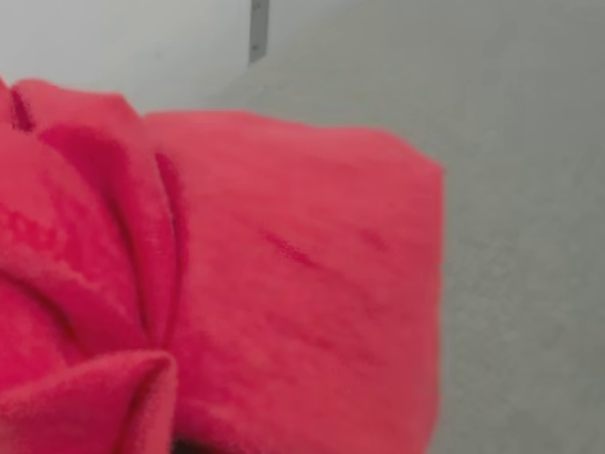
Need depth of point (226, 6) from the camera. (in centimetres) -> 64.5 centimetres
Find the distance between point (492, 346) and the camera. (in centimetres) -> 37.4 centimetres
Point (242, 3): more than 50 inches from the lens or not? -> No
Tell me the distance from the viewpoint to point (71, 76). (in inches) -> 20.9 inches
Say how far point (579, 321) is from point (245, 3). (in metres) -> 0.421 metres
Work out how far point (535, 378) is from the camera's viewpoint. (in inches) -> 14.3 inches
